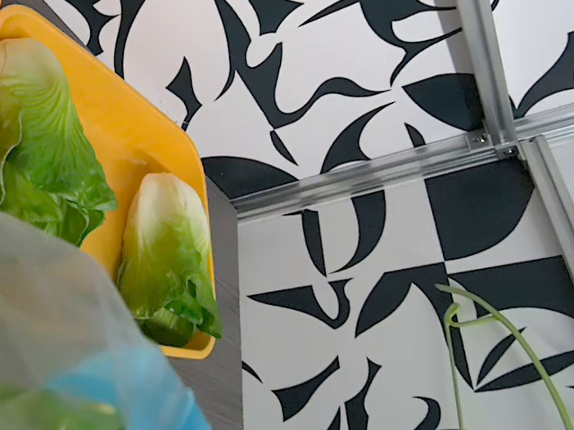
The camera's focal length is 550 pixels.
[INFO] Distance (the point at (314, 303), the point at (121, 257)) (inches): 15.8
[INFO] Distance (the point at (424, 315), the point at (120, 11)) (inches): 21.8
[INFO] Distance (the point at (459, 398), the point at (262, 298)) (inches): 11.6
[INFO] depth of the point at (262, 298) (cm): 93.2
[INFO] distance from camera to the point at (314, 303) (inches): 35.4
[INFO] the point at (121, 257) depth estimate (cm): 56.5
